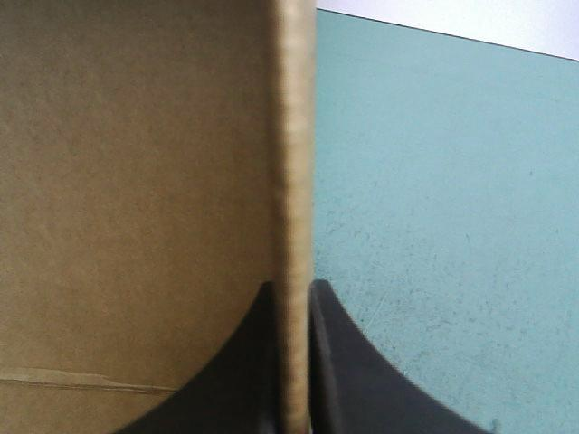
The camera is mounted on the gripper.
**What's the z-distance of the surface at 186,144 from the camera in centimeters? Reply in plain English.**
Roughly 16.5 cm.

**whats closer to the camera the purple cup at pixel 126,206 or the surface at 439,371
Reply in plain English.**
I can't tell, because I don't see any purple cup.

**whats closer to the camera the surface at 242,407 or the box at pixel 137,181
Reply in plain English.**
The surface at 242,407 sits closer.

